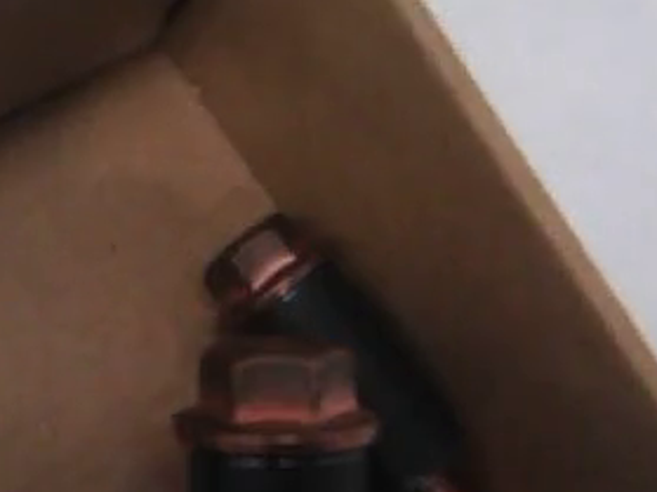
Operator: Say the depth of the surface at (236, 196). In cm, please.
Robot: 17.9 cm
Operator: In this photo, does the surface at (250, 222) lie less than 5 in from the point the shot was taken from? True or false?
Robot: false
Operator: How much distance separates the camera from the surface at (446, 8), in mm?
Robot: 210 mm
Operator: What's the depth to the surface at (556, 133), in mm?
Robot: 213 mm
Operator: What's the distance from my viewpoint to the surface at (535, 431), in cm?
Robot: 15.5 cm
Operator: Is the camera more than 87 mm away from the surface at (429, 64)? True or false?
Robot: true
